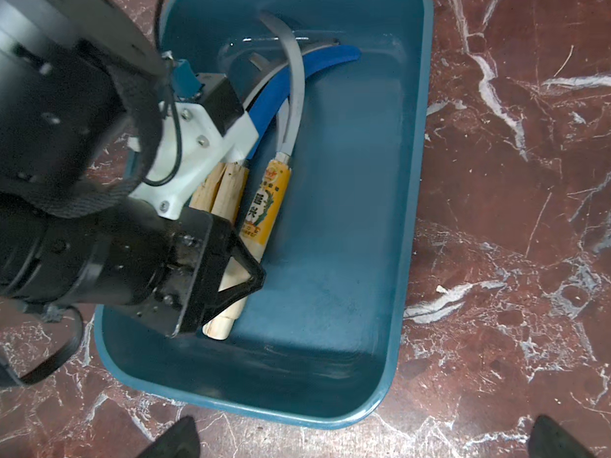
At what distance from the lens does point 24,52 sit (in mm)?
105

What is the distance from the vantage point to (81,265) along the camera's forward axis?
167 mm

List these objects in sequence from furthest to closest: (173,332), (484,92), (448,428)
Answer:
(484,92) → (448,428) → (173,332)

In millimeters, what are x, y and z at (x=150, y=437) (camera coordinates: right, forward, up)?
(-148, 346, -191)

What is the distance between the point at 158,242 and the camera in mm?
197

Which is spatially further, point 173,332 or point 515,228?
point 515,228

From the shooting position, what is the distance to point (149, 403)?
13.91 inches

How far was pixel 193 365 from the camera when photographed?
314 mm

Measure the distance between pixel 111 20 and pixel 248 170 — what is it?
0.22 meters

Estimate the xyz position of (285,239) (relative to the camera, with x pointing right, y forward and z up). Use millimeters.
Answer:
(-17, 336, -10)

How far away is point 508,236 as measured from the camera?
0.28 m

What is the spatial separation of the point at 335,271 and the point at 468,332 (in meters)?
0.13

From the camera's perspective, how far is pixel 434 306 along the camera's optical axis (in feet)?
0.93

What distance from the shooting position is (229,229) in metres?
0.21

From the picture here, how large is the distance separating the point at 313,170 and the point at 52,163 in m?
0.24

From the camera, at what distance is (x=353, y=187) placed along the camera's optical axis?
12.78 inches

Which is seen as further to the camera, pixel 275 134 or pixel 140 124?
pixel 275 134

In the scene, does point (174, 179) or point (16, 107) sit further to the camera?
point (174, 179)

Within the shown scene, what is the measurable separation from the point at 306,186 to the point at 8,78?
0.25 m

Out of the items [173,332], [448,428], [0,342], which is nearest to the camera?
[173,332]

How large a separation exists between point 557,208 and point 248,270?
274 mm

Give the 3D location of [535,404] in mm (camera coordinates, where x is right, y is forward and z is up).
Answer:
(191, 243, -137)
